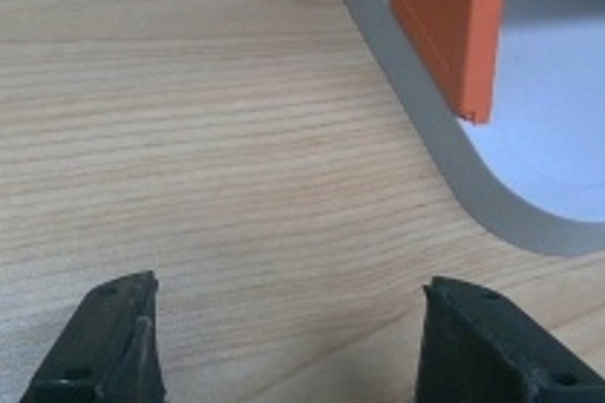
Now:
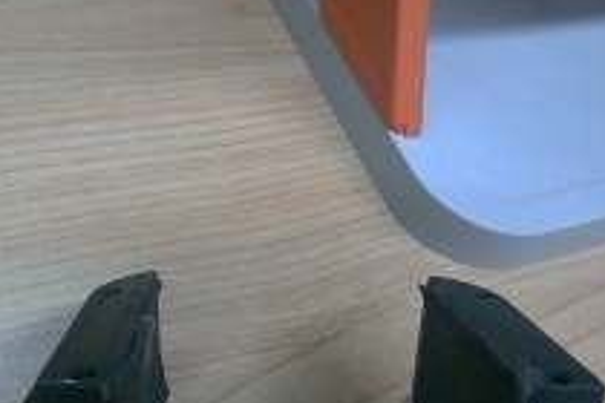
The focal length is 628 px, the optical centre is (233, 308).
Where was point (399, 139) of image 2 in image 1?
[466, 126]
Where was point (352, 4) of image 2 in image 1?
out of view
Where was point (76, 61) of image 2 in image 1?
[144, 49]
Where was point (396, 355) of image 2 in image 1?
hidden
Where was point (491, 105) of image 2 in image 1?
[555, 93]
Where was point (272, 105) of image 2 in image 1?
[334, 92]
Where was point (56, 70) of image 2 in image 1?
[125, 58]
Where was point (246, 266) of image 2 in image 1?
[310, 249]
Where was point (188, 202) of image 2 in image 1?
[254, 187]
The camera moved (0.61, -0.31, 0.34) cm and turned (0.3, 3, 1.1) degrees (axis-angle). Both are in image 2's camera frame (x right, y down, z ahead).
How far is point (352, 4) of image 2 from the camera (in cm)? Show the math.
Match in image 1: out of view, so can't triangulate
Depth ≈ 13.3 cm
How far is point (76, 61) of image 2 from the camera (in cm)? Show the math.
Match in image 1: (144, 49)
Lens distortion: small
Corrected for the turn = (144, 49) rotated by (-0.3, -3, -1.1) degrees = (105, 53)
Shift in x = 105 - 76 = 29 px
Pixels from centre = 105 - 233 = -128 px
Depth = (focal length * move right - pixels from centre * move ahead) / shift = (628 * 0.61 - (-128) * 0.34) / 29 = (383.08 - (-43.52)) / 29 = 426.6 / 29 = 14.7 cm
